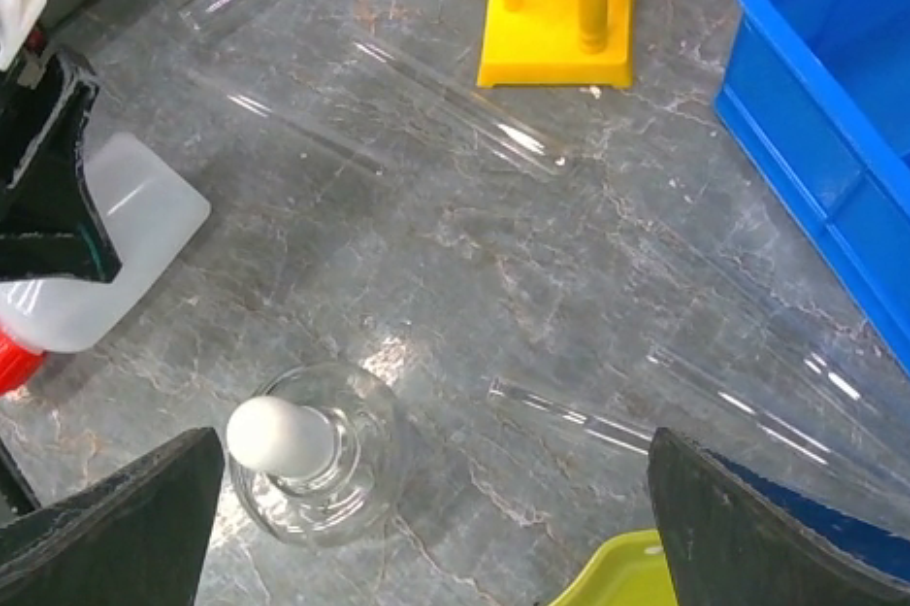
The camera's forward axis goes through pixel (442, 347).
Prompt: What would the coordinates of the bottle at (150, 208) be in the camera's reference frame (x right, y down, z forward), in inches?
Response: -5.9, -2.8, 15.2

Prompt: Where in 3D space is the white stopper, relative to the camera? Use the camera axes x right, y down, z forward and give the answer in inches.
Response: -2.2, 1.2, 10.2

